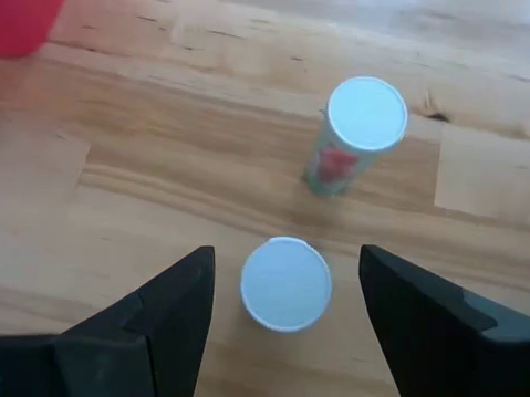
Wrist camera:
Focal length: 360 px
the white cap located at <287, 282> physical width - 2.5 cm
